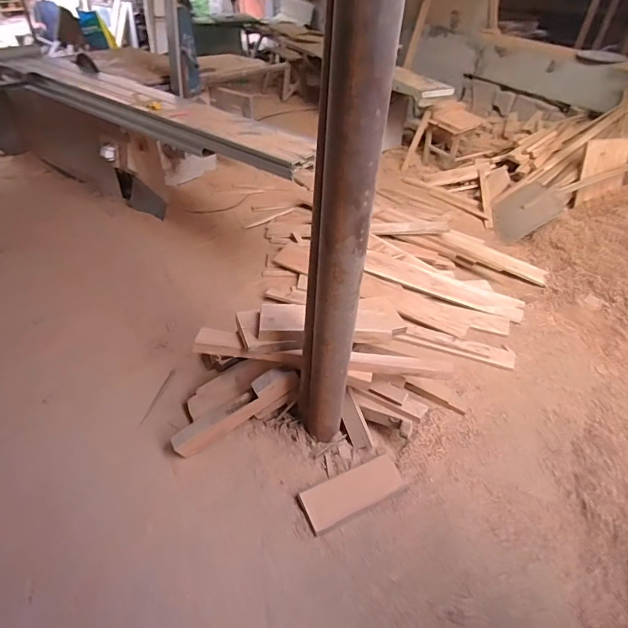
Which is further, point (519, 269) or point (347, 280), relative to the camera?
point (519, 269)

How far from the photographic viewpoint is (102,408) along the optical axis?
1.85 m

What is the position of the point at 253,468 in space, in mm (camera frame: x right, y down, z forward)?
(-238, 614, 1658)

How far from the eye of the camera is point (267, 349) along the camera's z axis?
1611 mm

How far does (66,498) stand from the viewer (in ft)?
5.05

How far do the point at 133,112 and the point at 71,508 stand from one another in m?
2.16

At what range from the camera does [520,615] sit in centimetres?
132.1

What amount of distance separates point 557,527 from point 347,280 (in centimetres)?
122.5

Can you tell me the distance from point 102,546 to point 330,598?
31.70 inches

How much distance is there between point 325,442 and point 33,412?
1.30 m

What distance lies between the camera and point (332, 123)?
933 millimetres

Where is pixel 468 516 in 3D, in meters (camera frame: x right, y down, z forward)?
(0.566, 0.744, 1.535)

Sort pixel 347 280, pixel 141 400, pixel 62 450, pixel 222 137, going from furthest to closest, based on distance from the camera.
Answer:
pixel 222 137
pixel 141 400
pixel 62 450
pixel 347 280

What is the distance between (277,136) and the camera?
2143 millimetres

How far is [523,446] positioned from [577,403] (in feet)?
1.20

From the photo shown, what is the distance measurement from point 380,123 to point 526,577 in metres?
1.49

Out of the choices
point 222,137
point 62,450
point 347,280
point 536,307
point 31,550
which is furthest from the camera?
point 536,307

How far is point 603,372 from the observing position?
6.548 ft

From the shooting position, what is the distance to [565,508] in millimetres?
1575

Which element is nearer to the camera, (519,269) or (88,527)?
(88,527)

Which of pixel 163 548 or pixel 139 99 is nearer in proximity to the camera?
pixel 163 548

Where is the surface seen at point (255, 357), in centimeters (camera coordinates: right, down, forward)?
(-22.7, 16.6, 161.2)

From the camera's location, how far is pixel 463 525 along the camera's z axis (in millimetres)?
1513
